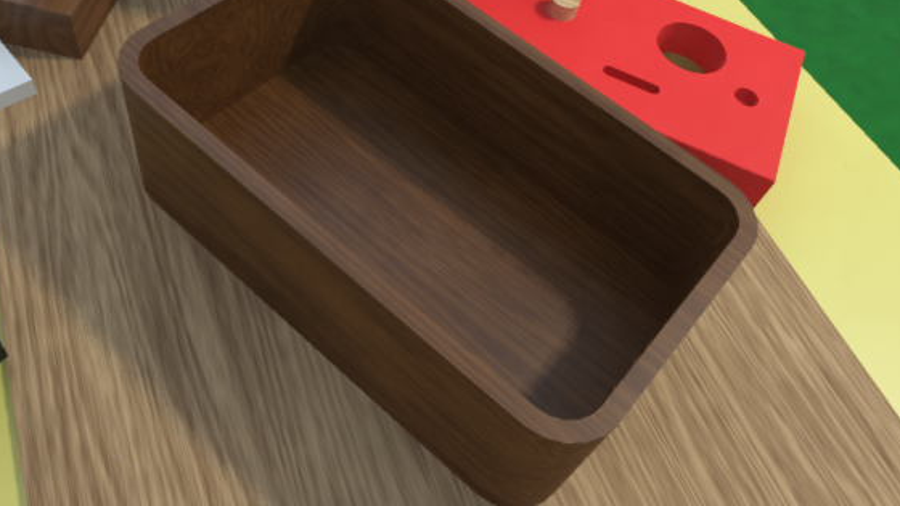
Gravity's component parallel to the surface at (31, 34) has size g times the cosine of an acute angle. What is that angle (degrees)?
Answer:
0 deg.
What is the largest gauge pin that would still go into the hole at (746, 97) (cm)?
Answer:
1cm.
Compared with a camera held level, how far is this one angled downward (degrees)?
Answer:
56 deg.
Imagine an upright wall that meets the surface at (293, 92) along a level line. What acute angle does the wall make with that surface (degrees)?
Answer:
90 deg.
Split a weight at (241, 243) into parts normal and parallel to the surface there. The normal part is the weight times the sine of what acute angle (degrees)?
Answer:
0 deg.
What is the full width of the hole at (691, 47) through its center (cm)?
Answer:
3cm.
